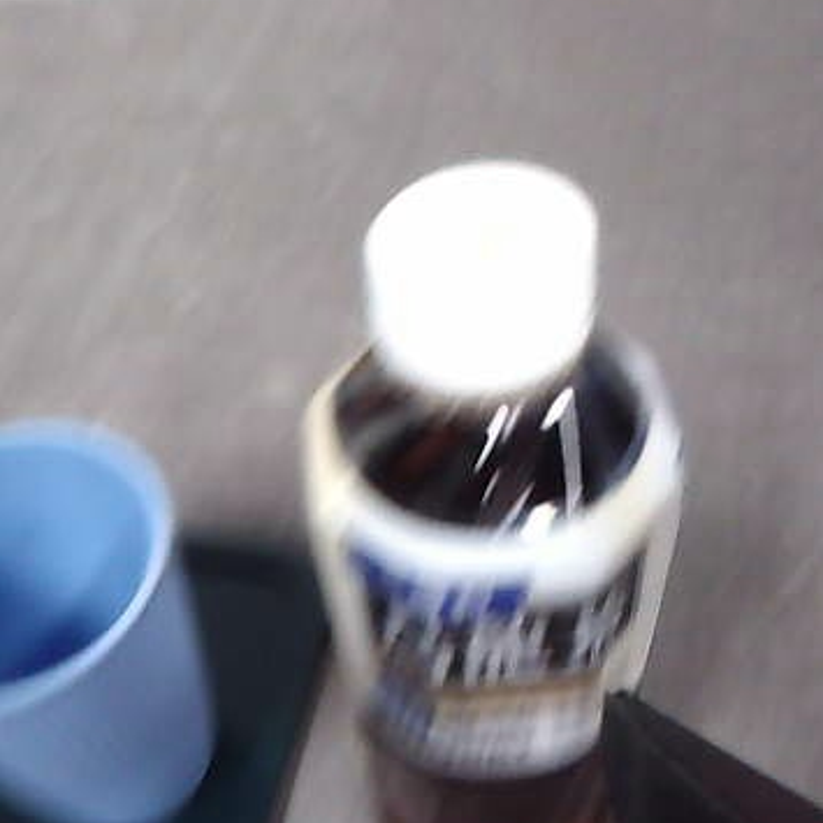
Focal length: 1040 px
Q: which way to nudge the arm for the white cap at pixel (481, 256), left or right
A: right
Q: How far am I from the bottle at pixel (492, 457), measured at the fingertips in cm?
A: about 5.1 centimeters
Q: How far to go forward till I'm level with the white cap at pixel (481, 256) in cm?
A: about 3.5 centimeters
Q: Find the gripper-frame vertical offset from the pointing axis to the white cap at pixel (481, 256). Report lengths in cm.
A: 5.0 centimeters up
